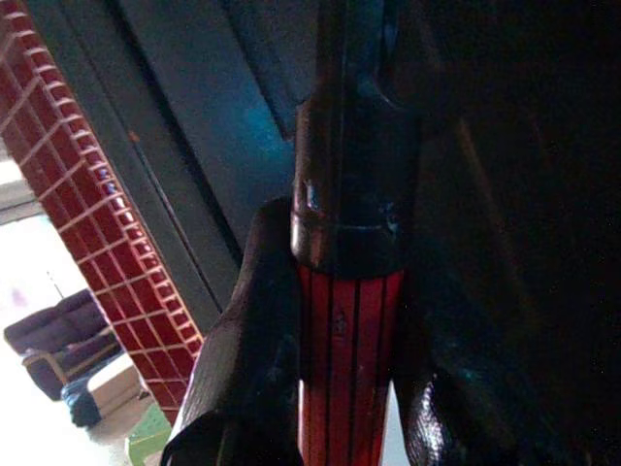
Pixel 432,302 has a depth from the camera of 0.066 metres.
The broom handle at pixel 349,320 lies at roughly 0.069 metres from the camera.
Pixel 392,174 has a depth from the camera of 0.062 metres.
Along the camera's viewing axis, pixel 288,323 is 0.062 metres out.
Along the camera's viewing axis, pixel 342,294 is 0.067 metres out.
In camera coordinates, pixel 319,213 has a depth of 0.064 metres.
